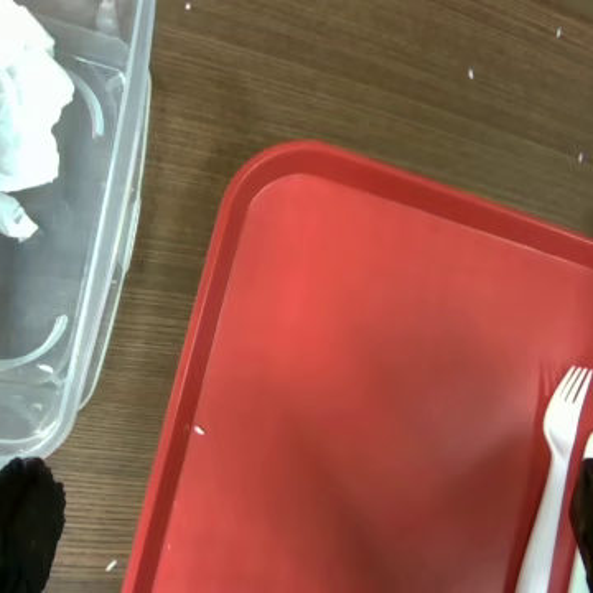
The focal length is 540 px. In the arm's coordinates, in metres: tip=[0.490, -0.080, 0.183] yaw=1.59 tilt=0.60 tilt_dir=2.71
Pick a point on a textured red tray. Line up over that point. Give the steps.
Textured red tray: pixel (402, 312)
Going straight down, the gripper lands at: (208, 388)
Offset right in the picture: about 0.110 m
Offset up in the picture: about 0.043 m
Picture right, in the arm's axes = (cos(yaw), sin(yaw)) = (cos(1.59), sin(1.59)) = (-0.019, 1.000)
Picture up, in the arm's axes = (-sin(yaw), cos(yaw)) = (-1.000, -0.019)
Move = offset right * picture right + offset up * picture up = 0.110 * (-0.019, 1.000) + 0.043 * (-1.000, -0.019) = (-0.045, 0.109) m
Target = tip + move = (0.490, -0.080) + (-0.045, 0.109) = (0.445, 0.029) m
Distance to move = sqrt((-0.045)^2 + 0.109^2) = 0.118 m
Lined up already (within 0.02 m)? 0.118 >= 0.02, so no
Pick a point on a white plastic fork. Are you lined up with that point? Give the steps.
White plastic fork: pixel (570, 394)
Going straight down, the gripper lands at: (208, 388)
Offset right in the picture: about 0.228 m
Offset up in the picture: about -0.006 m
Picture right, in the arm's axes = (cos(yaw), sin(yaw)) = (cos(1.59), sin(1.59)) = (-0.019, 1.000)
Picture up, in the arm's axes = (-sin(yaw), cos(yaw)) = (-1.000, -0.019)
Move = offset right * picture right + offset up * picture up = 0.228 * (-0.019, 1.000) + (-0.006) * (-1.000, -0.019) = (0.002, 0.228) m
Target = tip + move = (0.490, -0.080) + (0.002, 0.228) = (0.492, 0.148) m
Distance to move = sqrt(0.002^2 + 0.228^2) = 0.228 m
Lined up (within 0.02 m)? 0.228 >= 0.02, so no
